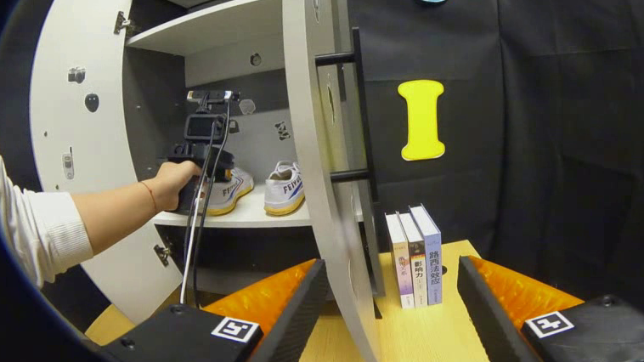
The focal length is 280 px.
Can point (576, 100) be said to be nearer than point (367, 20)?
Yes

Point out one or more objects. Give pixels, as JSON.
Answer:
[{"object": "wooden table", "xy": [429, 355]}]

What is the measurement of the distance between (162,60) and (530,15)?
1.197 metres

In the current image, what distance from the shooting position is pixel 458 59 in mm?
817

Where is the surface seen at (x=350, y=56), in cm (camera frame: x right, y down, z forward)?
(1.7, -9.9, 17.3)

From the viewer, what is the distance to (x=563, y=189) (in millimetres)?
611

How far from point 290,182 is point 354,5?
75.3cm

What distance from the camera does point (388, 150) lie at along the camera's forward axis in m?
0.952

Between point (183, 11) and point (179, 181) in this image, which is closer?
point (179, 181)

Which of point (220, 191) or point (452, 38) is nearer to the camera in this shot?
point (220, 191)

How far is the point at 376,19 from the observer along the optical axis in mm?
791

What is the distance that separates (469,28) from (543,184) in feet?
2.415

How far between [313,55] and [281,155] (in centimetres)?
57.6

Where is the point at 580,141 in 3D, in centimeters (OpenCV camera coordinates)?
(73.2, -9.8, 51.0)

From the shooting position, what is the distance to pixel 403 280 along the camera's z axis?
22.46 inches

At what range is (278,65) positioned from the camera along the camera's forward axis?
2.183 feet

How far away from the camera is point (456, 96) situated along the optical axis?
867mm

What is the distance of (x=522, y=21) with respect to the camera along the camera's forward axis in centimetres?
61.1
